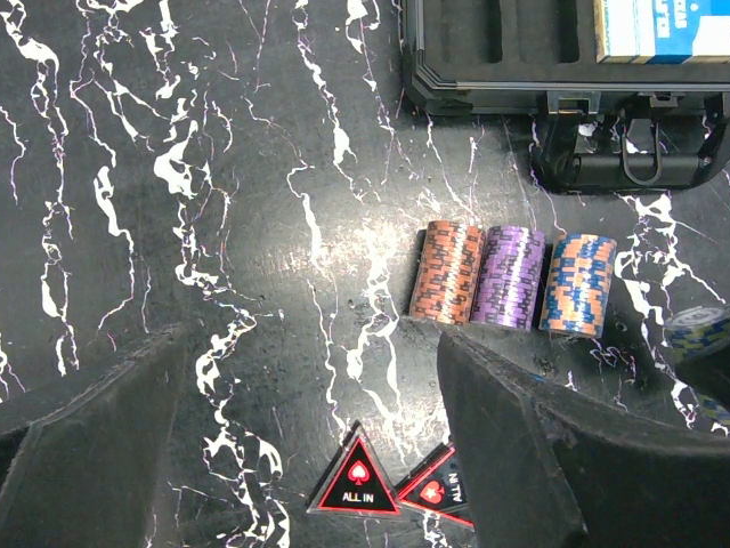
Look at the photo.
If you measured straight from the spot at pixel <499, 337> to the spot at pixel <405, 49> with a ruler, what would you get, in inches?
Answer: 8.7 in
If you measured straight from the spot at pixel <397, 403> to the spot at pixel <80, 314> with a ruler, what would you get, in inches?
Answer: 9.4 in
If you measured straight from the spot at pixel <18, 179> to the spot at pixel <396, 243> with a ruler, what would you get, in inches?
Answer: 11.1 in
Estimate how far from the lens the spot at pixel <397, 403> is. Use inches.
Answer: Approximately 14.2 in.
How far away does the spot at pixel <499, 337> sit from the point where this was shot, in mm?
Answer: Maybe 373 mm.
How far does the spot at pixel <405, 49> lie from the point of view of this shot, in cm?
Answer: Looks like 36.3 cm.
